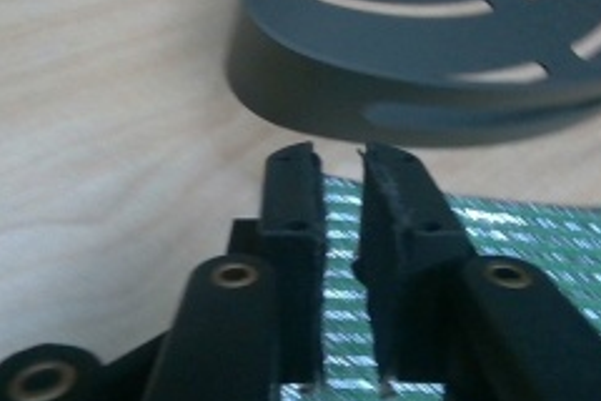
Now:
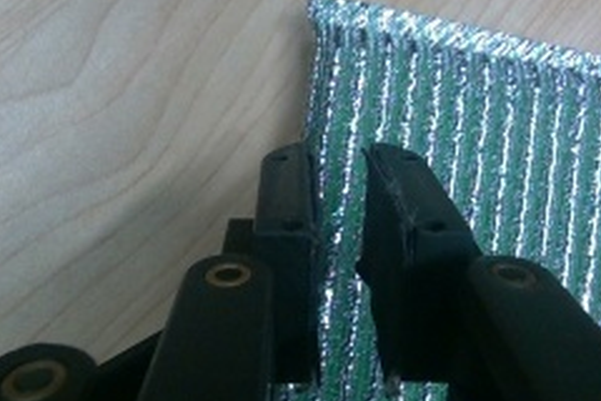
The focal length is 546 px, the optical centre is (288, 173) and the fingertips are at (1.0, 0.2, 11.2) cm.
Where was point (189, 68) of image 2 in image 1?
[194, 233]
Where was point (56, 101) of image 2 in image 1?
[86, 232]
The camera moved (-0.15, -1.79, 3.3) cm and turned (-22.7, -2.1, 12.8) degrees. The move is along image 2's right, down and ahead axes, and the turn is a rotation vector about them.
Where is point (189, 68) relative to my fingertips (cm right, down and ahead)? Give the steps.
Same point in image 1: (194, 233)
Lens distortion: small
Without the rotation = (194, 233) rotated by (22.7, 2.1, -12.8) degrees = (203, 32)
Shift in y = 32 − 68 = -36 px
Pixels from centre = 32 − 173 = -141 px
Depth = (focal length × move down − pixels from centre × move ahead) ÷ shift = (546 × (-1.79) − (-141) × 3.3) ÷ (-36) = (-977.34 − (-465.3)) ÷ (-36) = -512.04 ÷ (-36) = 14.2 cm
Right of the camera = (x − centre x) × depth ÷ focal length = (189 − 288) × 14.2 ÷ 546 = -2.6 cm
Down from the camera = (y − centre y) × depth ÷ focal length = (68 − 173) × 14.2 ÷ 546 = -2.7 cm
Offset = (right, down, depth) − fingertips = (-2.6, -2.7, 14.2) − (1.0, 0.2, 11.2) = (-3.6, -2.9, 3.0) cm
Would closing now pinch that exact spot? no
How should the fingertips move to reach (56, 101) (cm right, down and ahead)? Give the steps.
Same point in image 1: (86, 232)
Lens distortion: small
Without the rotation = (86, 232) rotated by (22.7, 2.1, -12.8) degrees = (98, 56)
Shift in y = 56 − 101 = -45 px
Pixels from centre = 56 − 173 = -117 px
Depth = (focal length × move down − pixels from centre × move ahead) ÷ shift = (546 × (-1.79) − (-117) × 3.3) ÷ (-45) = (-977.34 − (-386.1)) ÷ (-45) = -591.24 ÷ (-45) = 13.1 cm
Right of the camera = (x − centre x) × depth ÷ focal length = (56 − 288) × 13.1 ÷ 546 = -5.6 cm
Down from the camera = (y − centre y) × depth ÷ focal length = (101 − 173) × 13.1 ÷ 546 = -1.7 cm
Offset = (right, down, depth) − fingertips = (-5.6, -1.7, 13.1) − (1.0, 0.2, 11.2) = (-6.6, -1.9, 1.9) cm
Would closing now pinch that exact spot? no
